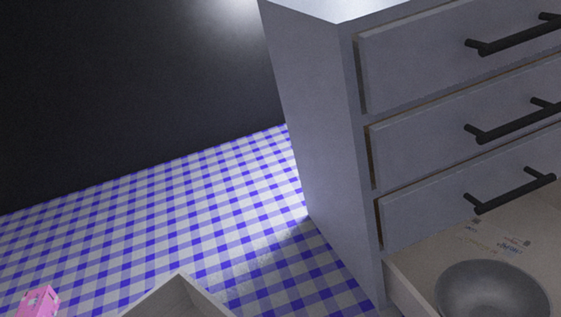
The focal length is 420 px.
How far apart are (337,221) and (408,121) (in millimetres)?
222

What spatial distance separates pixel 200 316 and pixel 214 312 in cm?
7.0

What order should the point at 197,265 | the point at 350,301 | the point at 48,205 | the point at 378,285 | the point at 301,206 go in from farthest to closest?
1. the point at 48,205
2. the point at 301,206
3. the point at 197,265
4. the point at 350,301
5. the point at 378,285

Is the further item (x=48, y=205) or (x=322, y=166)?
(x=48, y=205)

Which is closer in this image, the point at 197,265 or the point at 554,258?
the point at 554,258

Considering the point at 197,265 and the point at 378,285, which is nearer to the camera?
the point at 378,285

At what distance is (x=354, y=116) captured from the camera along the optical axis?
418mm

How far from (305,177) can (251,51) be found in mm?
448

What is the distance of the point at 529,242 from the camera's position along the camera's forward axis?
0.595 meters

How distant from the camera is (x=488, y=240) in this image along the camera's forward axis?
615mm

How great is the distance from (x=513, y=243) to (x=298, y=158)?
34.2 cm

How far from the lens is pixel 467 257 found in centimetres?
59.8

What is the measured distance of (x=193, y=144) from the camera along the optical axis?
3.557ft

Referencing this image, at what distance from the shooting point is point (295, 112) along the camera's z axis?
23.77 inches

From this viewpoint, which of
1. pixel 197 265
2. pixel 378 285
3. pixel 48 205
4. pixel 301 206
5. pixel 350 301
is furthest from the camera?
pixel 48 205

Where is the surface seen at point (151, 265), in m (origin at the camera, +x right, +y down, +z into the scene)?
(-0.234, 0.195, 0.756)

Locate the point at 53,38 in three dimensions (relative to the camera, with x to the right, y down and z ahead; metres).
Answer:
(-0.484, -0.256, 0.888)

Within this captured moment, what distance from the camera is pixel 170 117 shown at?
3.395ft

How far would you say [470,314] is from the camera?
51.8 cm

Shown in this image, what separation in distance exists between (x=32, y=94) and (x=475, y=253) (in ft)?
3.081

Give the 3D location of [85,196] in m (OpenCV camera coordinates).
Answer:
(-0.483, 0.094, 1.028)

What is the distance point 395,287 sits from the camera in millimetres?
535

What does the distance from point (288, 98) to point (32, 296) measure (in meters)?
0.536
